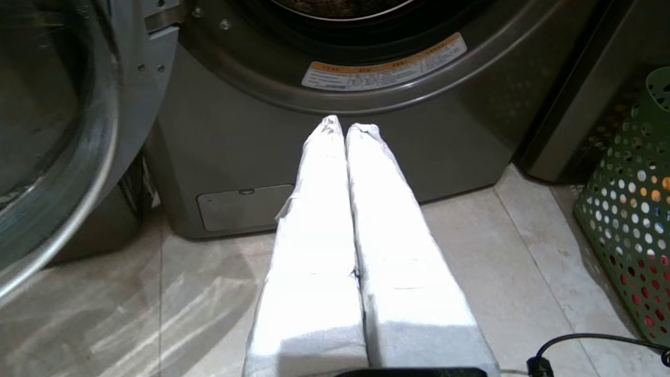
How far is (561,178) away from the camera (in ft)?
3.17

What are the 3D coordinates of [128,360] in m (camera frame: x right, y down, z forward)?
(-0.325, 0.269, 0.702)

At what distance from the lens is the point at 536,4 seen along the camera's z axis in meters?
0.64

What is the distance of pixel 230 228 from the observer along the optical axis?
814 millimetres

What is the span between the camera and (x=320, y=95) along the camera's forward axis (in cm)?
64.7

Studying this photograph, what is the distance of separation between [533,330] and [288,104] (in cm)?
55.1

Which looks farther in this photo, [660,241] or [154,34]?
[660,241]

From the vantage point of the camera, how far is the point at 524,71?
714mm

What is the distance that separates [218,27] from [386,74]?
250 millimetres

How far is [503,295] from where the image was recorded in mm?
826

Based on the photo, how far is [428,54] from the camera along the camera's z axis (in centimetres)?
66.1

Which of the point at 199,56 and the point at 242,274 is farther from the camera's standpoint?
the point at 242,274

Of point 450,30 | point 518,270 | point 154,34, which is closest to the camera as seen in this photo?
point 154,34

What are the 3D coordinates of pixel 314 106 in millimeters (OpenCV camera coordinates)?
(-30, -117, 641)

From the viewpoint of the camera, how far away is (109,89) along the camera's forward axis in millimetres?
416

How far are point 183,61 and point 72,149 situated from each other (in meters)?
0.17

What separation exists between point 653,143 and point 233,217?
662 mm

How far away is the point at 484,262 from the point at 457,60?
38.3 centimetres

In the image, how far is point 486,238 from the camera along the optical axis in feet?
2.94

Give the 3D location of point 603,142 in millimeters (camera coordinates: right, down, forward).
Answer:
(500, -87, 888)

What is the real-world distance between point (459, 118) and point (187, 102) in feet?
1.40

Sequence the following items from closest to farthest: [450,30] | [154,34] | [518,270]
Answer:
[154,34], [450,30], [518,270]

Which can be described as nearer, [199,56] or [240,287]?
[199,56]
